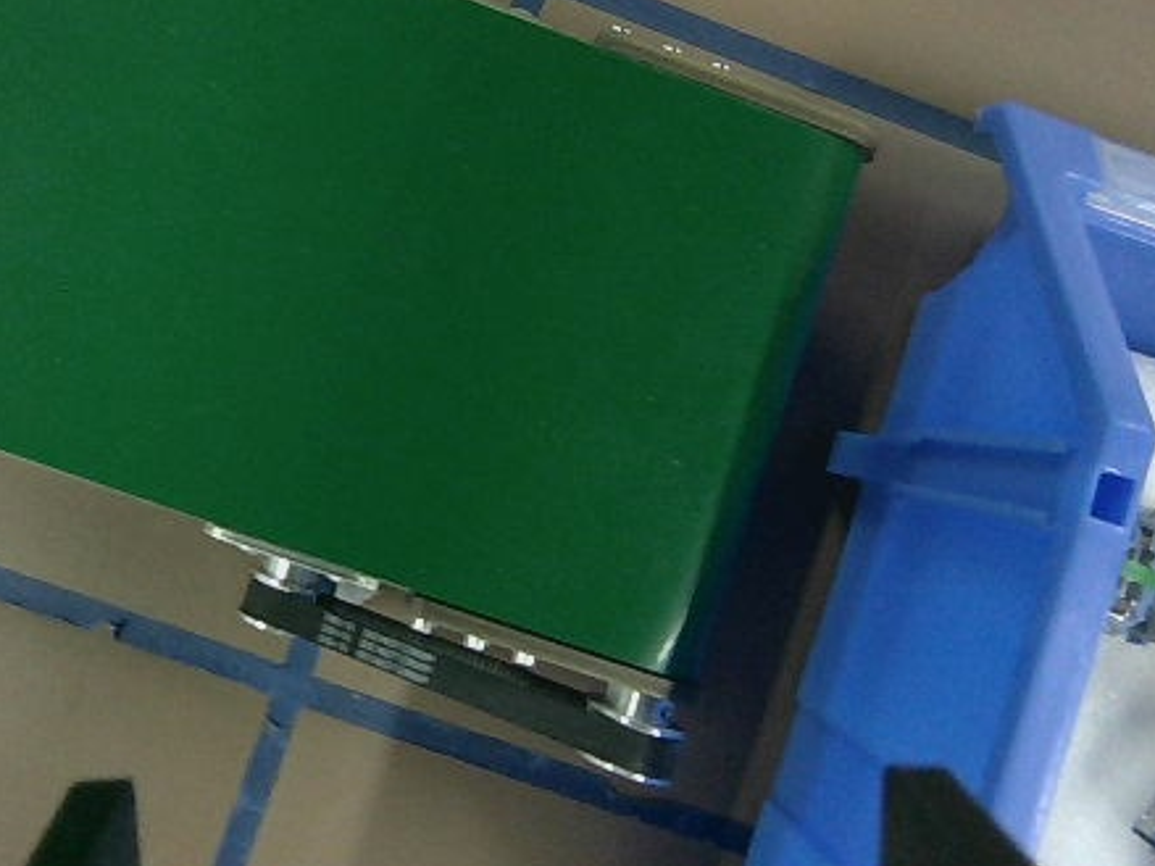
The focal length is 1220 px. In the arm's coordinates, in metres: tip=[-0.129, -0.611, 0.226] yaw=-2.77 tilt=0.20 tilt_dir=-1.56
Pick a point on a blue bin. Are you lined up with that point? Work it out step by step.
Blue bin: at (1003, 469)
Going straight down, the gripper lands at: (414, 625)
Error right in the picture ≈ 0.138 m
Error up in the picture ≈ 0.038 m
Picture right, in the arm's axes = (cos(yaw), sin(yaw)) = (cos(-2.77), sin(-2.77)) = (-0.932, -0.363)
Picture up, in the arm's axes = (-sin(yaw), cos(yaw)) = (0.363, -0.932)
Move = error right * picture right + error up * picture up = 0.138 * (-0.932, -0.363) + 0.038 * (0.363, -0.932) = (-0.115, -0.086) m
Goal = tip + move = (-0.129, -0.611) + (-0.115, -0.086) = (-0.244, -0.697) m
Length of the move = sqrt((-0.115)^2 + (-0.086)^2) = 0.144 m
Lined up (within 0.02 m)? 0.144 >= 0.02, so no
